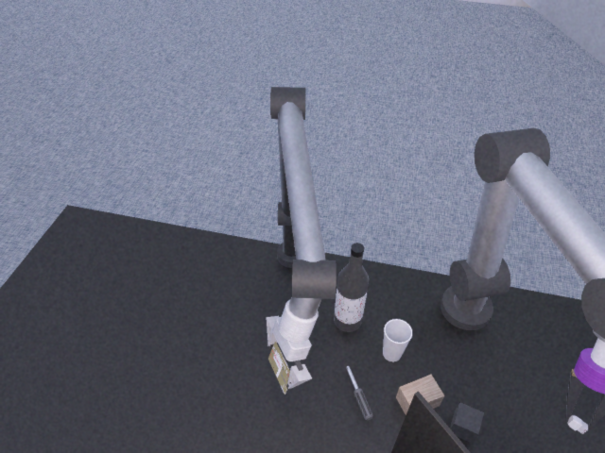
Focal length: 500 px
**How far is the cube seen at (466, 422) to the bottle seen at (351, 292)?
a) 1.72m b) 3.65m c) 0.81m d) 0.38m**
d

**Estimate the camera's range to the cup seen at (396, 334).
a) 1.27m b) 2.13m**
a

**So how far away from us is the block seen at (424, 388) in this picture?
a) 2.72m b) 1.78m c) 1.16m d) 4.16m**
c

**What's the camera's distance to the bottle seen at (351, 292)?
a) 1.20m b) 1.96m**
a

**Verify: the spot at pixel (473, 214) has smaller depth from the camera than the spot at pixel (162, 395).
a) No b) Yes**
a

**Would you say the cube seen at (466, 422) or the spot at pixel (372, 270) is farther from the camera?
a) the cube seen at (466, 422) b) the spot at pixel (372, 270)**
b

**which of the spot at pixel (592, 352) and the spot at pixel (204, 194) does the camera see from farther away
a) the spot at pixel (592, 352) b) the spot at pixel (204, 194)**
b

**Compute the depth of the spot at pixel (402, 328) in camera coordinates.
a) 2.52m b) 1.24m**
b

